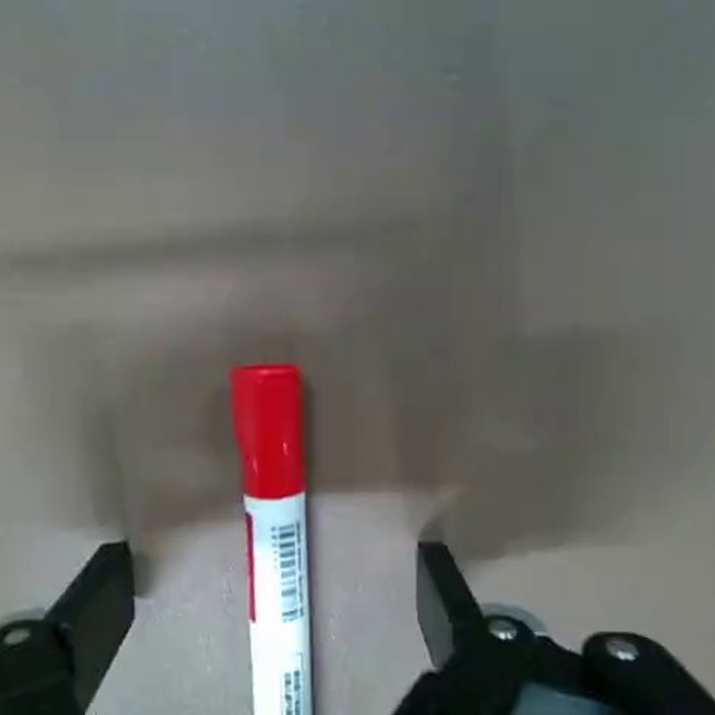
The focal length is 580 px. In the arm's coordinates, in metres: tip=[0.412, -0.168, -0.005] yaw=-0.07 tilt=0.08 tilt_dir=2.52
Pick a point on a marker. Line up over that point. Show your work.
Marker: pixel (268, 492)
Where the gripper would land: (277, 561)
Gap right in the picture ≈ 0.000 m
Gap up in the picture ≈ 0.026 m
Picture right, in the arm's axes = (cos(yaw), sin(yaw)) = (cos(-0.07), sin(-0.07)) = (0.998, -0.070)
Picture up, in the arm's axes = (-sin(yaw), cos(yaw)) = (0.070, 0.998)
Move = gap right * picture right + gap up * picture up = 0.000 * (0.998, -0.070) + 0.026 * (0.070, 0.998) = (0.002, 0.026) m
Target = tip + move = (0.412, -0.168) + (0.002, 0.026) = (0.414, -0.142) m
Length of the move = sqrt(0.002^2 + 0.026^2) = 0.026 m
Lined up already (within 0.02 m)? 0.026 >= 0.02, so no
